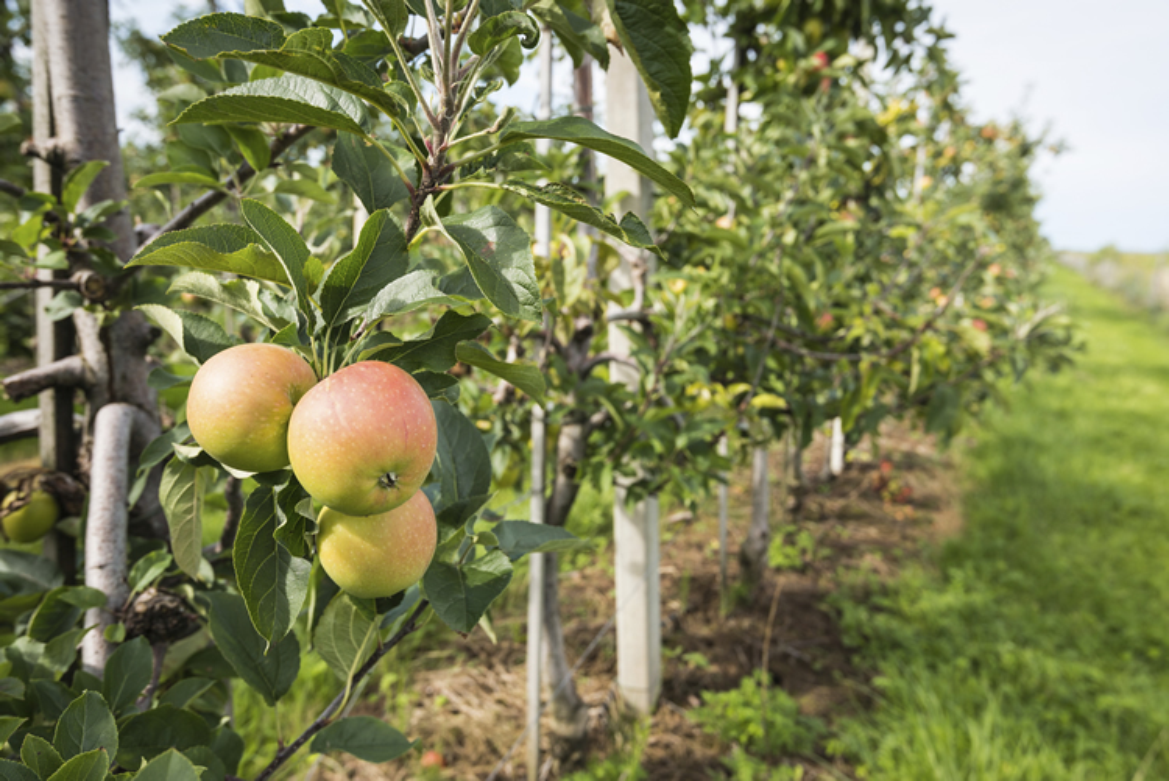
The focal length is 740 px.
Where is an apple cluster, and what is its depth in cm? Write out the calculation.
Position in the image: (331, 454)
Edges: (225, 351), (434, 551)
Size in pixels = sqrt((434 - 225)^2 + (551 - 351)^2) = 289 px
True size: about 14.2 cm
Depth = focal length * true size / size in pixels = 740 * 14.2 / 289 = 36.4 cm
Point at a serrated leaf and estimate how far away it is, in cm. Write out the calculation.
Position in the image: (281, 105)
Edges: (180, 114), (363, 106)
Size in pixels = sqrt((363 - 180)^2 + (114 - 106)^2) = 183 px
True size: about 8.8 cm
Depth = focal length * true size / size in pixels = 740 * 8.8 / 183 = 35.6 cm
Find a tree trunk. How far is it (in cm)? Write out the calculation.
Position in the image: (554, 630)
Edges: (563, 761), (566, 421)
Size in pixels = sqrt((566 - 563)^2 + (761 - 421)^2) = 340 px
True size: about 63.7 cm
Depth = focal length * true size / size in pixels = 740 * 63.7 / 340 = 138.6 cm
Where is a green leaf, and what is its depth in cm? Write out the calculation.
Position in the image: (600, 145)
Edges: (516, 122), (692, 194)
Size in pixels = sqrt((692 - 516)^2 + (194 - 122)^2) = 190 px
True size: about 9.5 cm
Depth = focal length * true size / size in pixels = 740 * 9.5 / 190 = 37.0 cm
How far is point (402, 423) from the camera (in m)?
0.362
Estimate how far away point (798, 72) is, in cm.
163.4
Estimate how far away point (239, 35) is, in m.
0.378
